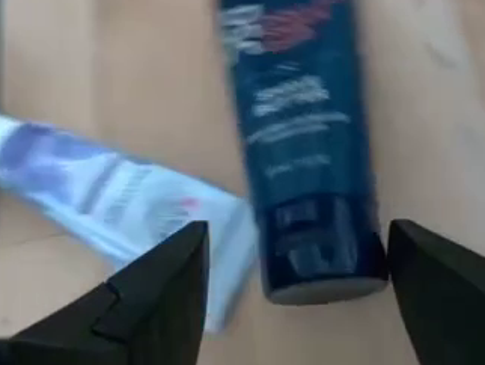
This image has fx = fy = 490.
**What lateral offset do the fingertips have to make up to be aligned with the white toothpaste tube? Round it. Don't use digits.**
five centimetres left

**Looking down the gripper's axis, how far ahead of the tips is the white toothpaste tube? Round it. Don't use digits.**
three centimetres

